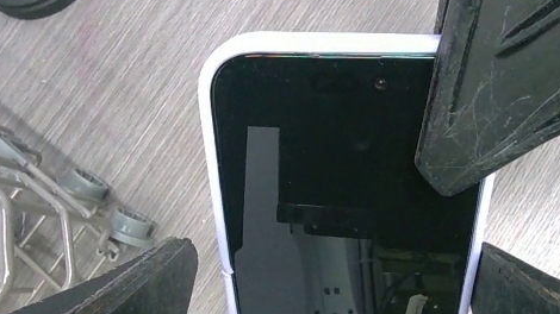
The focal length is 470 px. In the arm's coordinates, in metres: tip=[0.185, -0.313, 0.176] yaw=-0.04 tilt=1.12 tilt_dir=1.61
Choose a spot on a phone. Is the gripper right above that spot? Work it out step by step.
Phone: at (350, 262)
Spot straight below the gripper: (328, 251)
Error right in the image ≈ 0.009 m
Error up in the image ≈ -0.005 m
Image right, in the arm's axes = (cos(yaw), sin(yaw)) = (cos(-0.04), sin(-0.04)) = (0.999, -0.040)
Image up, in the arm's axes = (-sin(yaw), cos(yaw)) = (0.040, 0.999)
Move = error right × image right + error up × image up = 0.009 × (0.999, -0.040) + (-0.005) × (0.040, 0.999) = (0.009, -0.005) m
Goal = tip + move = (0.185, -0.313) + (0.009, -0.005) = (0.194, -0.318) m
Distance to move = √(0.009² + (-0.005)²) = 0.010 m
Lined up (within 0.02 m)? 0.010 < 0.02, so yes
